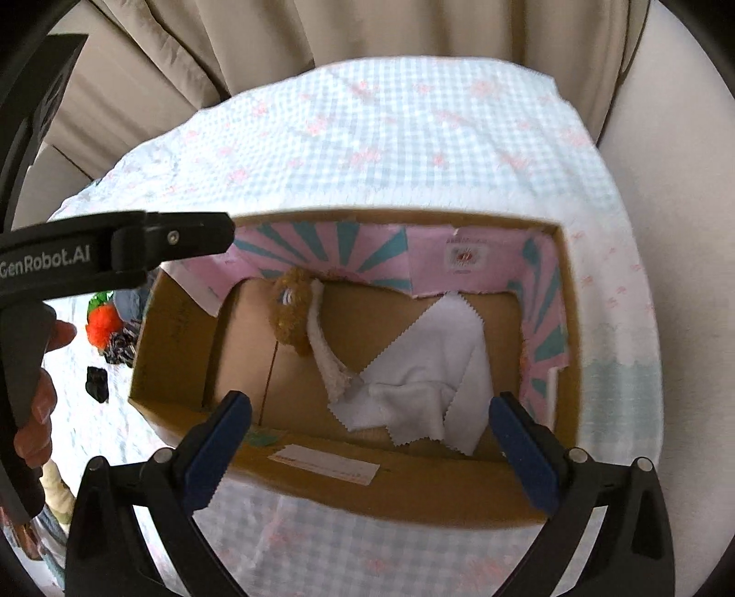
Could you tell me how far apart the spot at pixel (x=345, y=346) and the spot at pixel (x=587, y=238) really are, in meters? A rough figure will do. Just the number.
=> 0.25
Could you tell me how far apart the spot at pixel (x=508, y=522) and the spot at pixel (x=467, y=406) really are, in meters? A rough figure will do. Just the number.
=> 0.10
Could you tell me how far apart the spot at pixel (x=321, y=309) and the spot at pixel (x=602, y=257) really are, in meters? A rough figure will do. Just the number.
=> 0.27
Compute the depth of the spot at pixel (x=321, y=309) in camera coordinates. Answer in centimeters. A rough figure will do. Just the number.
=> 24
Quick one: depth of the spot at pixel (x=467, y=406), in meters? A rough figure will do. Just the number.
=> 0.18
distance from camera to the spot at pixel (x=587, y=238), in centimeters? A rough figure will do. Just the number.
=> 21
